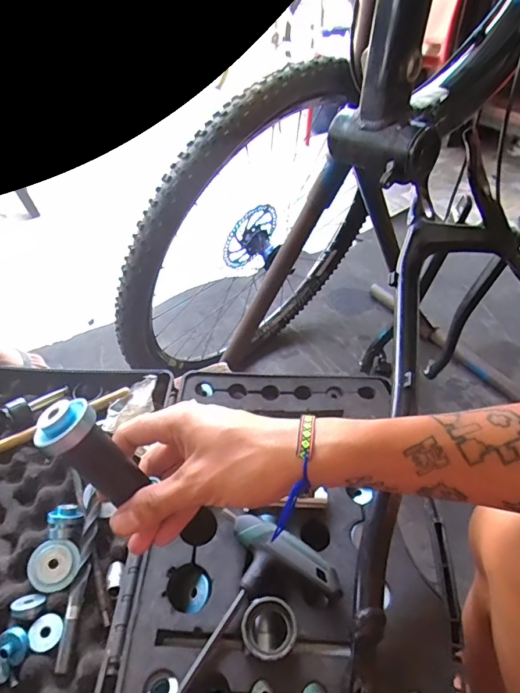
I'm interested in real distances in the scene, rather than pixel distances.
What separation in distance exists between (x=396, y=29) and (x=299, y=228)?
44.1cm

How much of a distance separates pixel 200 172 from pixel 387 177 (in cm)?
29.1

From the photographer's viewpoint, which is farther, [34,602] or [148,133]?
[148,133]

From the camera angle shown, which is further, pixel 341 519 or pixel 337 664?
pixel 341 519

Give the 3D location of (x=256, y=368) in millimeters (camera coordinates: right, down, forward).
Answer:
(-8, 58, 1153)

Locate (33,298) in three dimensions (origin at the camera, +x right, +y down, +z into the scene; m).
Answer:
(-0.705, -0.149, 1.378)

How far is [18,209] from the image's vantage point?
2030 mm

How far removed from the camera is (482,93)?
51.9 centimetres

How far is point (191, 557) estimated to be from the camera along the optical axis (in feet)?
1.249

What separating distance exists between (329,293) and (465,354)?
1.402 feet

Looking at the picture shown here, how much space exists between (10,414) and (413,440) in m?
0.422

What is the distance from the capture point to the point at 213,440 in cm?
27.7

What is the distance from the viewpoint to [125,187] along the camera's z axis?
1.924 metres

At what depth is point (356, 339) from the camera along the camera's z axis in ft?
3.998

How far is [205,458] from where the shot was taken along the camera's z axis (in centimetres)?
27.6

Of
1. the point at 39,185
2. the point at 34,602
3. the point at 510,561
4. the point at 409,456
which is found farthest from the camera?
the point at 39,185

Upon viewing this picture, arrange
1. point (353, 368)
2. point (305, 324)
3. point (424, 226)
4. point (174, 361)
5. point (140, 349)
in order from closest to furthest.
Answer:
point (424, 226)
point (140, 349)
point (174, 361)
point (353, 368)
point (305, 324)

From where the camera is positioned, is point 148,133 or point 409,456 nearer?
point 409,456

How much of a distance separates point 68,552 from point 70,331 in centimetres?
98.5

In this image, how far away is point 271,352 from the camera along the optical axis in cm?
118.8

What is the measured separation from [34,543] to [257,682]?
232 mm

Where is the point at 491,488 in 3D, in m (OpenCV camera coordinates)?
(0.135, 0.083, 0.259)

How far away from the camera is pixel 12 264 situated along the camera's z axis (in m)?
1.549
